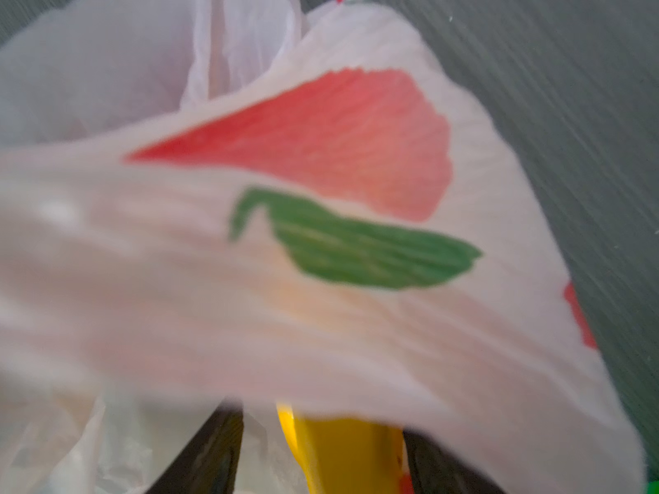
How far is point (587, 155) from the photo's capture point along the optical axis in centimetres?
18.3

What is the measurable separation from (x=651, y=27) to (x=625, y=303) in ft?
0.547

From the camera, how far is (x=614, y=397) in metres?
0.179

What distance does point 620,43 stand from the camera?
0.183m

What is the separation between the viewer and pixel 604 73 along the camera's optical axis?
0.600ft

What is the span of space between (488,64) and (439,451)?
0.212m

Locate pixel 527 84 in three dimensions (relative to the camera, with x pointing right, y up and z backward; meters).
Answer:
(0.131, 0.100, -0.184)

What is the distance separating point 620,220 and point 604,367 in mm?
89

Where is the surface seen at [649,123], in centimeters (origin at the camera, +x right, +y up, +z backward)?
(20.6, 7.4, -18.2)

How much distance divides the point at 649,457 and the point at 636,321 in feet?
0.263

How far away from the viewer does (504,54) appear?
7.27 inches

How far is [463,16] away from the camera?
0.606 ft

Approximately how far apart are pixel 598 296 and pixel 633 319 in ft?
0.084

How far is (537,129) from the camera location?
0.184 meters

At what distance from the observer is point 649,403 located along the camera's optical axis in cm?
17.8

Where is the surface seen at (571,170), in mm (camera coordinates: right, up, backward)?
(158, 47, -183)

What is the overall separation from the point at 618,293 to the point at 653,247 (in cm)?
3.5

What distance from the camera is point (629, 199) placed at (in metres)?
0.181
